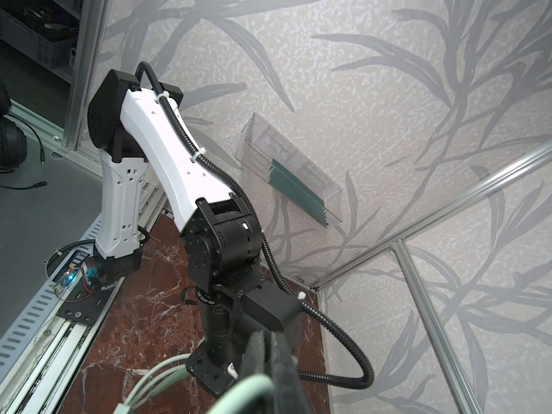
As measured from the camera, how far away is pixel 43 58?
1477mm

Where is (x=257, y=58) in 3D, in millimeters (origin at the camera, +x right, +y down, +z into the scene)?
(-45, -318, 536)

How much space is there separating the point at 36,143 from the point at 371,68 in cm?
86.7

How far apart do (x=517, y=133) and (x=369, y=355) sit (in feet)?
2.36

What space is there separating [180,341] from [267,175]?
0.49 m

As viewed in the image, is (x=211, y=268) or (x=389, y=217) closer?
(x=211, y=268)

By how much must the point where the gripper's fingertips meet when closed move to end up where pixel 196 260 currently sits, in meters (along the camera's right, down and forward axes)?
(-0.077, 0.002, 0.146)

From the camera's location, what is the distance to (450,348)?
61.0cm

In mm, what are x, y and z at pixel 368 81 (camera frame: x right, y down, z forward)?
(217, -275, 563)

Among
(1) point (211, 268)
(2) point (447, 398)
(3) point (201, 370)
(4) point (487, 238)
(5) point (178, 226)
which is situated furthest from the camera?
(4) point (487, 238)

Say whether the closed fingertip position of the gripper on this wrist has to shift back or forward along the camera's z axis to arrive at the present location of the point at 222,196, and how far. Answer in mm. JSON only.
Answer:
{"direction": "forward", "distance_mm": 174}

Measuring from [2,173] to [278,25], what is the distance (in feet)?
2.29

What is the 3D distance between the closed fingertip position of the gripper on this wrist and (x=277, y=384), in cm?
3.0

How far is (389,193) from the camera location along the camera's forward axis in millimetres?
769

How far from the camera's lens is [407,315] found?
74.2 cm

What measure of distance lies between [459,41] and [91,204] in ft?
3.08

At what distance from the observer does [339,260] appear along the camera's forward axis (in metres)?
0.99

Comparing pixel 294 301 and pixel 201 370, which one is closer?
pixel 294 301

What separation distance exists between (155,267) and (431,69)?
81.9 cm

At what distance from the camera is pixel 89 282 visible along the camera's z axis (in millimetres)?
494

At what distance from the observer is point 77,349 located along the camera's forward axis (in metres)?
0.44

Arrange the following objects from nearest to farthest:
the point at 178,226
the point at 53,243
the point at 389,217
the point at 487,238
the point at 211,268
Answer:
the point at 211,268 → the point at 178,226 → the point at 53,243 → the point at 487,238 → the point at 389,217

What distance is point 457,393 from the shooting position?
21.64 inches

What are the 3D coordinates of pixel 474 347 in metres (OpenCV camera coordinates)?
(0.482, 0.320, 0.592)

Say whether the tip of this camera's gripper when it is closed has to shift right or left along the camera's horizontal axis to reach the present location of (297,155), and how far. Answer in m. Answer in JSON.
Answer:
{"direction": "right", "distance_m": 0.066}

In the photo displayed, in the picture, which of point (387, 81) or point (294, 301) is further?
point (387, 81)

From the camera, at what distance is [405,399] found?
64.7 cm
